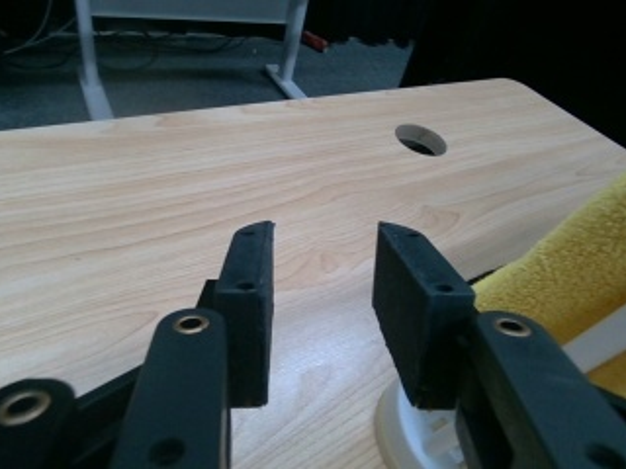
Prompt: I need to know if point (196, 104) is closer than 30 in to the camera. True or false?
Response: false

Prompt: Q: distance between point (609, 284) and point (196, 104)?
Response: 61 in

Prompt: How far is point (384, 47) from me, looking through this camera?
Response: 94 in

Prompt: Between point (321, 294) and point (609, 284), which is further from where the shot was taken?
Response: point (321, 294)

